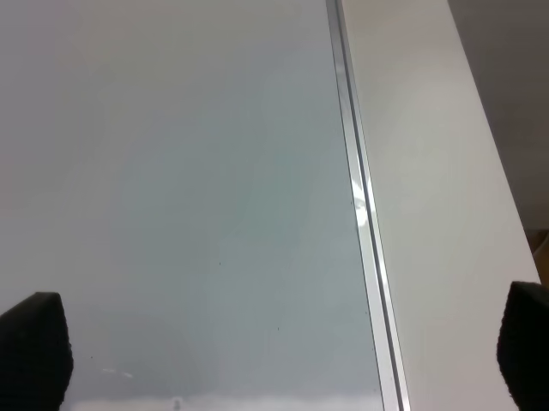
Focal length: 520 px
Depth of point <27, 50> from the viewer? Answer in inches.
20.3
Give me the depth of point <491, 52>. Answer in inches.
29.2
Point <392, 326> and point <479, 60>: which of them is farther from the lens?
point <479, 60>
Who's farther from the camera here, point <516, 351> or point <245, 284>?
point <245, 284>
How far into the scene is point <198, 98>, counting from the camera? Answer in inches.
19.7
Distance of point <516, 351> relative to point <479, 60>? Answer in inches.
28.4
